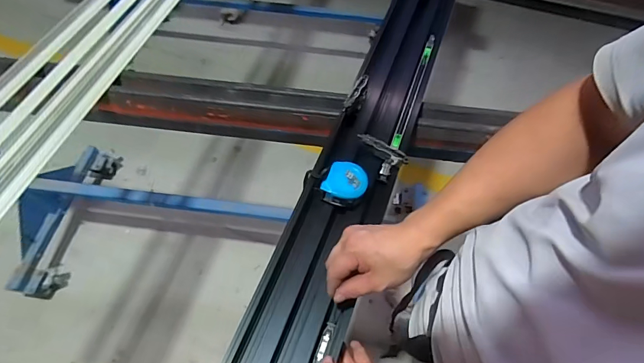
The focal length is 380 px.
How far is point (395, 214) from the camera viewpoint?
5.237 ft

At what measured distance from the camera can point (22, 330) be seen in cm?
133.8

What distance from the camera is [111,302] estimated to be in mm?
1405

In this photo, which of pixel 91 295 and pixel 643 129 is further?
pixel 91 295

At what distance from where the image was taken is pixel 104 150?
1664mm

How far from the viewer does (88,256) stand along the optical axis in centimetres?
150.3

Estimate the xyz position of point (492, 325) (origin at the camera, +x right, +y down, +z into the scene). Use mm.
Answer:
(144, 121, 325)

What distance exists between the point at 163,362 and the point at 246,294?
347 millimetres

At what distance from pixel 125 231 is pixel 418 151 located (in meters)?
1.277

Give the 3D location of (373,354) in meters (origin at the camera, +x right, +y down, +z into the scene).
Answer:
(0.177, 0.599, 1.333)

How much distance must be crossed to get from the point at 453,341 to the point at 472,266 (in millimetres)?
75

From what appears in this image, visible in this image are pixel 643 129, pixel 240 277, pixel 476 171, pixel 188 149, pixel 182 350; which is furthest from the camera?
pixel 188 149

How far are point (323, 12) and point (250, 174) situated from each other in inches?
32.22

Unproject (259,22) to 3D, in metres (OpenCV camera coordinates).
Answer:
(-0.372, -0.938, 2.274)

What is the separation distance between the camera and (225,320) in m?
1.382

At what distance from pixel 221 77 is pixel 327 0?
2.990 ft

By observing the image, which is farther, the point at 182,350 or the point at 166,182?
the point at 166,182

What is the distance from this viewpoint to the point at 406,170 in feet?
4.774

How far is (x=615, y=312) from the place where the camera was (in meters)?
0.230

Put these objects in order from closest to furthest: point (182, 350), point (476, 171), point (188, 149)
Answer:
point (476, 171), point (182, 350), point (188, 149)

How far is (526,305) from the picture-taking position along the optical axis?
0.303 meters

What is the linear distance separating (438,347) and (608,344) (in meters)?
0.187

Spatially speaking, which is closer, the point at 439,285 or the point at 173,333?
the point at 439,285
